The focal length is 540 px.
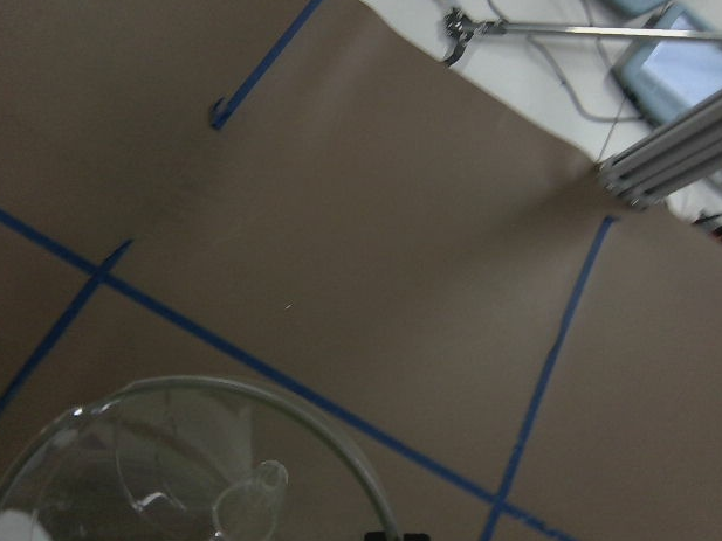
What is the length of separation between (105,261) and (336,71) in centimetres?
30.1

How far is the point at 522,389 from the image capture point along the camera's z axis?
540 mm

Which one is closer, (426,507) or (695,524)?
(426,507)

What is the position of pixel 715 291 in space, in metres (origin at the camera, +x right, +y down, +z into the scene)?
(0.419, 0.025, 0.642)

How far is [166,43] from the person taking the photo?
1.740ft

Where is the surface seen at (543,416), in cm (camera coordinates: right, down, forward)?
(18.1, 14.5, 53.9)

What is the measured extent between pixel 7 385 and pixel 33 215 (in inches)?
5.53

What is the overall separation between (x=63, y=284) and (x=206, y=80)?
23.6cm

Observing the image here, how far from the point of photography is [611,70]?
83.4 centimetres

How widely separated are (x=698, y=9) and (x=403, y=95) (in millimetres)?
709

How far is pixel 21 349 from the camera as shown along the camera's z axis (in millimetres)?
429

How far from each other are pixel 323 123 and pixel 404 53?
135mm

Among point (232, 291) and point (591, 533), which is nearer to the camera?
point (232, 291)

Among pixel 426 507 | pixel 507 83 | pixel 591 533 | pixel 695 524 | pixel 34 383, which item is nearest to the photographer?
pixel 34 383

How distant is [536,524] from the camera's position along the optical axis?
0.508m

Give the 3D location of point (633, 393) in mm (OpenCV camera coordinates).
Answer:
(288, 130, 573)

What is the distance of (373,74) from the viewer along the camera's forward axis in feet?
1.932

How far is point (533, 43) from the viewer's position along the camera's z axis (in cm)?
80.4

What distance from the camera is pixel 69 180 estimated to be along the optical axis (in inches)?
18.57

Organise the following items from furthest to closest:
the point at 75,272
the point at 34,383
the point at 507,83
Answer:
the point at 507,83
the point at 75,272
the point at 34,383

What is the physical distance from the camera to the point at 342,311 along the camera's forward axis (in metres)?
0.510

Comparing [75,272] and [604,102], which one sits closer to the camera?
[75,272]

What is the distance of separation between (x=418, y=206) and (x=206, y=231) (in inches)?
8.40
